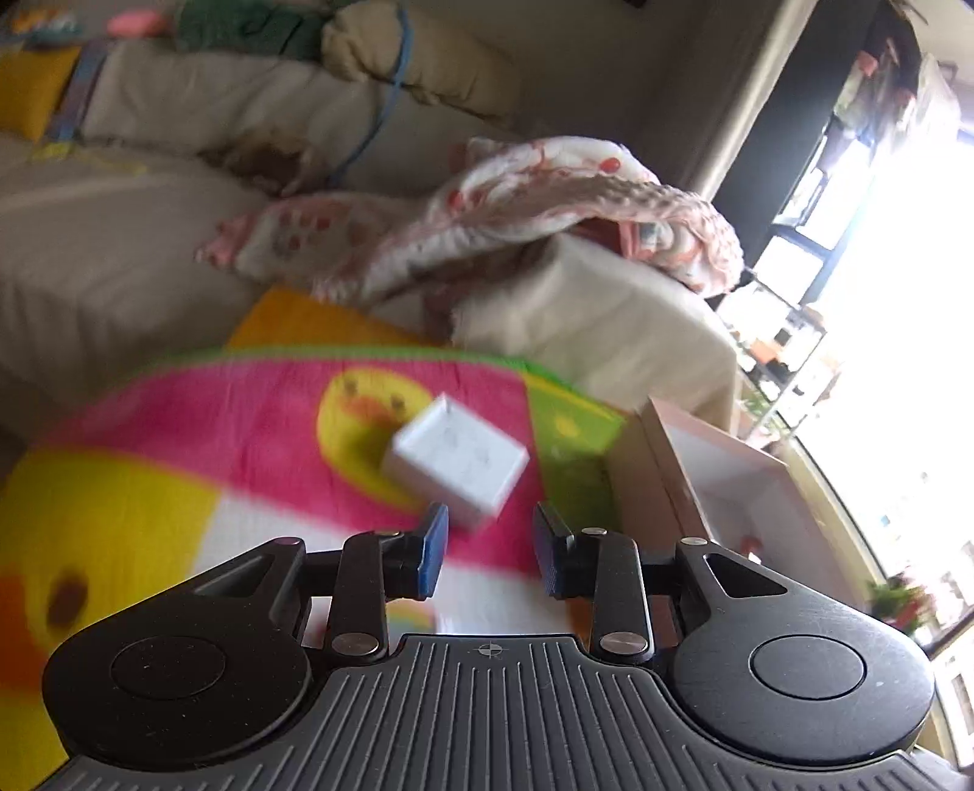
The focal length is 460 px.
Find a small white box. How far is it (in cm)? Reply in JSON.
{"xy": [458, 460], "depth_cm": 25.9}
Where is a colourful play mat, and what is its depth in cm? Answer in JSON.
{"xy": [183, 439], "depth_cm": 20.1}
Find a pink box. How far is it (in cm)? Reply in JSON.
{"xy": [725, 481], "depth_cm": 39.3}
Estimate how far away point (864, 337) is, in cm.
183.2
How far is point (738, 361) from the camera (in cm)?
45.7
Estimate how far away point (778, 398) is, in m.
1.824
